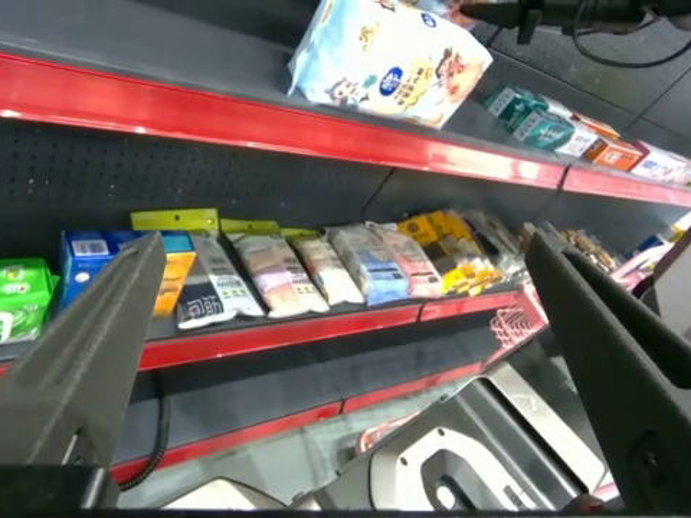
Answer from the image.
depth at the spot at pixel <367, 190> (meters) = 1.095
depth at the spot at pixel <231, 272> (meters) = 0.795
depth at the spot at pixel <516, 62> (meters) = 1.015
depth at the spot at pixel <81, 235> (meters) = 0.566
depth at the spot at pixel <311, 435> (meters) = 1.300
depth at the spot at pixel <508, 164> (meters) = 0.718
